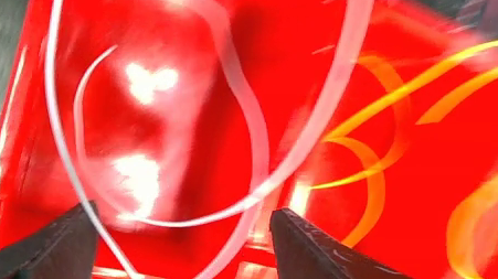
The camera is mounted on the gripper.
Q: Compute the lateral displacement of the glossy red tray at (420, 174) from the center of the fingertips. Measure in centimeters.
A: 14.1cm to the right.
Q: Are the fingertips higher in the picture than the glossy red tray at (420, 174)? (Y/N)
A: N.
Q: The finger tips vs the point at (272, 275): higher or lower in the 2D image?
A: Higher.
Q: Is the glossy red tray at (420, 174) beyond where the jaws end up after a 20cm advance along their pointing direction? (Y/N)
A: N.
